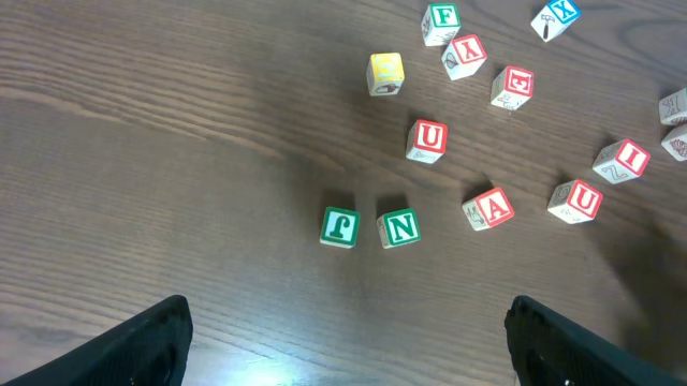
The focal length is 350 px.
Current distance from fingertips to the yellow-faced cube?
Answer:
Approx. 297 mm.
Approach-axis distance from fingertips to the block located at (620, 162), please.
Answer:
Approx. 254 mm.
Is the block located at (620, 162) left or right of the gripper, and by how much?
Answer:
276 mm to the right.
